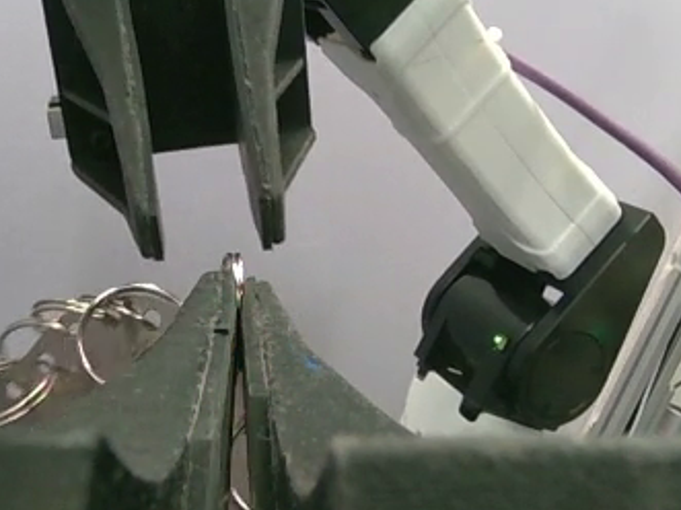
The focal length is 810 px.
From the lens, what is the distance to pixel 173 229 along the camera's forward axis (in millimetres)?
724

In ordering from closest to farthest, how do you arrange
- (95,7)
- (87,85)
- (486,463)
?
(486,463)
(95,7)
(87,85)

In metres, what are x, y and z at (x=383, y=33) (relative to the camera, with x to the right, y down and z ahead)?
(0.018, -0.093, 0.337)

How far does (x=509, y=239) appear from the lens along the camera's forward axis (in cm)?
43.0

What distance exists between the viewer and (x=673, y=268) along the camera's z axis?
0.797m

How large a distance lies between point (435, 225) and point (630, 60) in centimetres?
23.3

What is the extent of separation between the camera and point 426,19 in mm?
344

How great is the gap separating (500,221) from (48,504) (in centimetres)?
39.4

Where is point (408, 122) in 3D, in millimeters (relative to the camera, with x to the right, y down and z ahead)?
(31, -63, 384)

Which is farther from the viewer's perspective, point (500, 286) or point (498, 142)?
point (500, 286)

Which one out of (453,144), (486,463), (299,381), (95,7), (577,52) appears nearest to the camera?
(486,463)

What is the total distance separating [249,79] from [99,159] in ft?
0.203

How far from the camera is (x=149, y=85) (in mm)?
234

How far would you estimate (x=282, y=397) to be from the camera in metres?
0.091

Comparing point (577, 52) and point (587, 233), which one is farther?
point (577, 52)

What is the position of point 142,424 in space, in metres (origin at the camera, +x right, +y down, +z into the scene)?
(-0.020, 0.017, 0.080)

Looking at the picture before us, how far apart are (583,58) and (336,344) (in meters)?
0.347

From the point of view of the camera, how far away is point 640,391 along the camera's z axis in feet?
2.610

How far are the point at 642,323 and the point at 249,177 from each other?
2.276 ft

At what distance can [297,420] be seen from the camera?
0.084 m

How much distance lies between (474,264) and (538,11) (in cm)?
35.5

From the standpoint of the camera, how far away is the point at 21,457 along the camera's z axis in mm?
37

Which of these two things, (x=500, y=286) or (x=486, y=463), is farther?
(x=500, y=286)
